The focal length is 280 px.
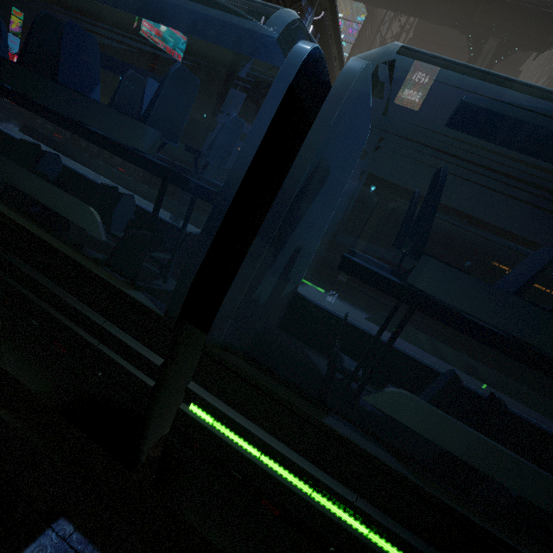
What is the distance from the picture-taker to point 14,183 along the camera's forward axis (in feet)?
10.3

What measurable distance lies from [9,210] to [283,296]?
3340 millimetres

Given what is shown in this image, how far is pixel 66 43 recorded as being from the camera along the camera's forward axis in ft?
10.2

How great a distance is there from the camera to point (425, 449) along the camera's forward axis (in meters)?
3.60

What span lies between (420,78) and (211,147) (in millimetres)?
37783

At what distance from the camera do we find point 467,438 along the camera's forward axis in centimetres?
204

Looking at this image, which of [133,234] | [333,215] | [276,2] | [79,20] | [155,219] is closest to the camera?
[133,234]

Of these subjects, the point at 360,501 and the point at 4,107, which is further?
the point at 4,107

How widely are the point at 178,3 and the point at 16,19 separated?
50.0 meters

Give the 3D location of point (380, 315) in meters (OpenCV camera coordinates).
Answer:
(1.61, 0.61, 4.27)

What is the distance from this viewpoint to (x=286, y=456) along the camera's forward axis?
7.42 ft

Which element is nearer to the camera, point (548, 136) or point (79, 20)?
point (548, 136)

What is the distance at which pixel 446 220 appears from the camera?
8398 millimetres

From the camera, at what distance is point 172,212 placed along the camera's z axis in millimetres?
5180

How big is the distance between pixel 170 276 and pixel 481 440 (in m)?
4.68

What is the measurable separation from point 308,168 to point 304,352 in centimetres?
323

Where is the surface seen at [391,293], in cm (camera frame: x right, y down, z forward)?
(118, 17, 282)

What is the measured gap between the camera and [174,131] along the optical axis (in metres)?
3.18

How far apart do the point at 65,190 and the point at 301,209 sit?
3521 millimetres

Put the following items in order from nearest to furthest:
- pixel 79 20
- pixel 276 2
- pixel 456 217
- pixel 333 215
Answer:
pixel 333 215 → pixel 276 2 → pixel 79 20 → pixel 456 217

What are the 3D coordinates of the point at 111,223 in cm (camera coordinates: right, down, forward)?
(-280, -91, 471)

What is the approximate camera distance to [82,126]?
324 cm

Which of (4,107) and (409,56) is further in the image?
(409,56)
